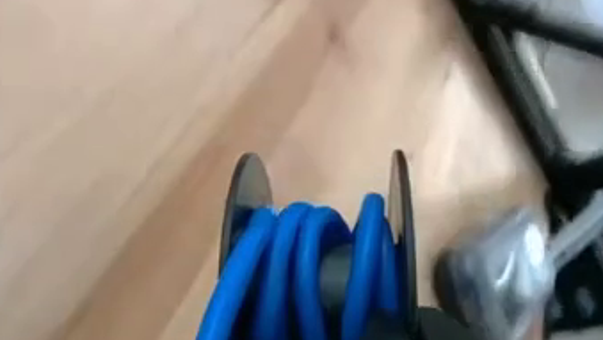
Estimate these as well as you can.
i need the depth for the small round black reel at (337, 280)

10.7 cm.

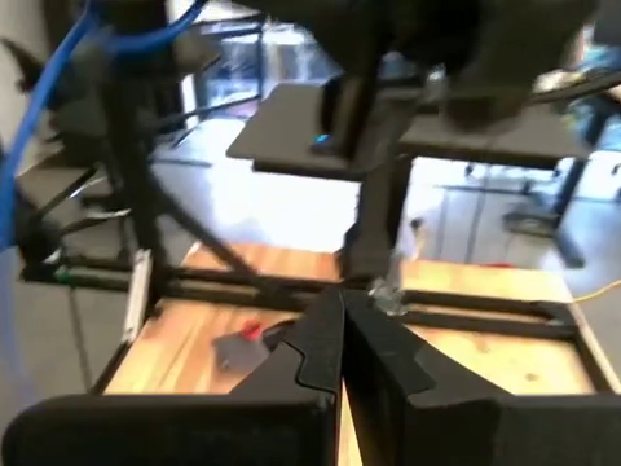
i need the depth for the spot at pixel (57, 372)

149.8 cm.

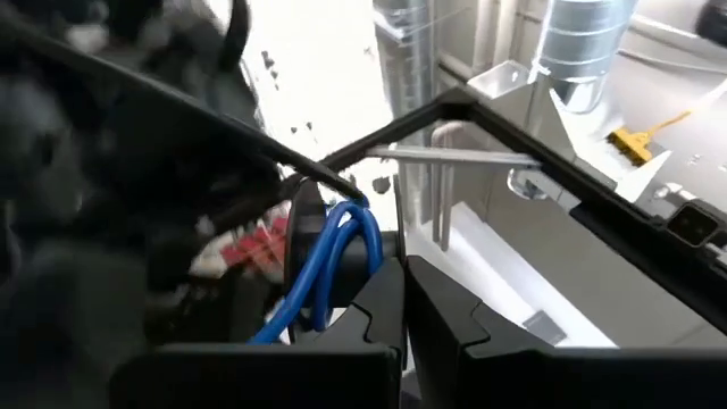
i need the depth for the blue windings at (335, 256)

11.6 cm.

